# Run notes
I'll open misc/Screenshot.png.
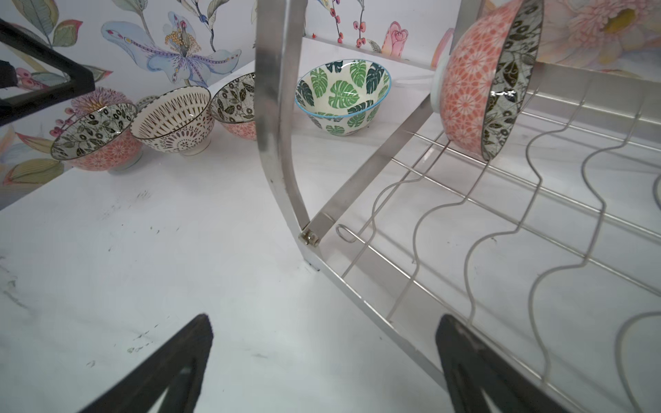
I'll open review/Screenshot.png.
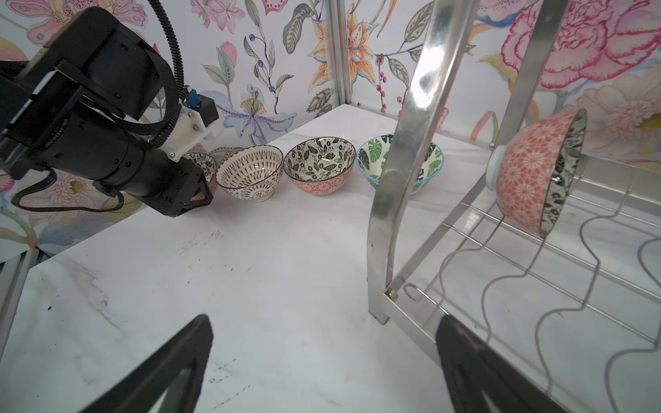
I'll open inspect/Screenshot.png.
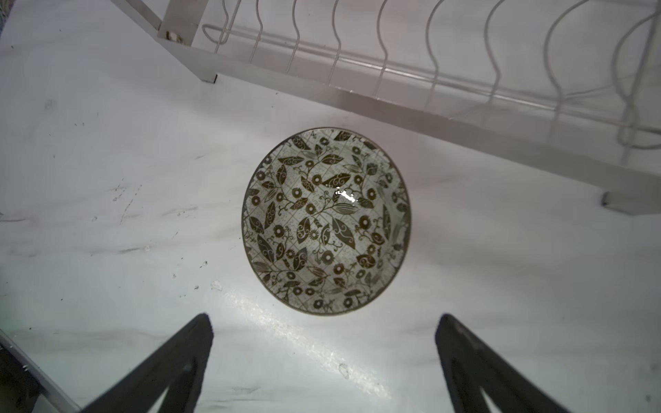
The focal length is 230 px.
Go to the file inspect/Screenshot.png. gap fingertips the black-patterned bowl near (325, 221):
11.3 centimeters
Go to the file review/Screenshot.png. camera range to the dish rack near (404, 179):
14.1 centimeters
